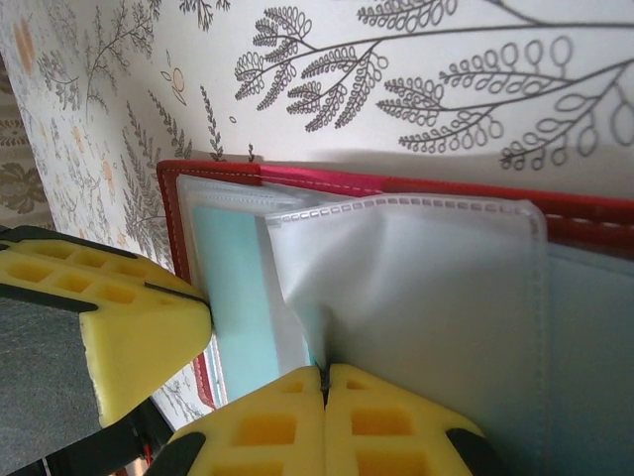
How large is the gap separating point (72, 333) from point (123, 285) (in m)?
0.02

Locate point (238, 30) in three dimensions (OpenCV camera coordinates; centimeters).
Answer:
(-2.0, -5.1, 9.5)

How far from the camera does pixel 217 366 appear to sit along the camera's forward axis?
14.5 centimetres

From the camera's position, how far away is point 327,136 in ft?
0.27

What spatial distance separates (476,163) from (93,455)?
1.239 ft

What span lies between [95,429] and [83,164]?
21.6cm

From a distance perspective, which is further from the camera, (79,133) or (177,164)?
(79,133)

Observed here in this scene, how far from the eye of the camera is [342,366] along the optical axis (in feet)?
0.29

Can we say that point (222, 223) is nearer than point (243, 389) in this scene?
Yes

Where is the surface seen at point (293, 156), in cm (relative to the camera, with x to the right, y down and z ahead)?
(-0.6, -1.9, 9.2)

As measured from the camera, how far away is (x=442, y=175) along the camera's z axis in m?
0.07

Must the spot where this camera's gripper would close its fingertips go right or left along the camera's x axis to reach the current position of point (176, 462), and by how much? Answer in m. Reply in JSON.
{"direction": "left", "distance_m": 0.022}

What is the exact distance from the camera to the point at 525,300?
0.190 feet

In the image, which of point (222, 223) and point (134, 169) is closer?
point (222, 223)

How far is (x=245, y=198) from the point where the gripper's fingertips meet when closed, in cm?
5.1

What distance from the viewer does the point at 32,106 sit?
1.198ft

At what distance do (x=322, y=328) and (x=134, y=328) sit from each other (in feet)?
0.18

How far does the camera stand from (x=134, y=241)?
0.22 meters

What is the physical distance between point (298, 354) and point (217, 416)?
3.8cm

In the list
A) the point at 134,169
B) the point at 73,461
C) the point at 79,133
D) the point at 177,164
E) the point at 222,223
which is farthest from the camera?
the point at 73,461

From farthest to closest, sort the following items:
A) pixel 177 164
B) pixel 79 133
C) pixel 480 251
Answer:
pixel 79 133, pixel 177 164, pixel 480 251

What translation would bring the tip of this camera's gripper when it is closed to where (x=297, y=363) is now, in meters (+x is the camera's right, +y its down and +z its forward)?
(-0.007, -0.001, 0.012)

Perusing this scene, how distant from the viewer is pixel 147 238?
203 mm

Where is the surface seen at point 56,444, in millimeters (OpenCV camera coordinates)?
(-72, 57, 105)

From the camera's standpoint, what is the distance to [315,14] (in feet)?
0.25

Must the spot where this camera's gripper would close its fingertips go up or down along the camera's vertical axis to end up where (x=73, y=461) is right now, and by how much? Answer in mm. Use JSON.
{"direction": "down", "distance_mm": 142}
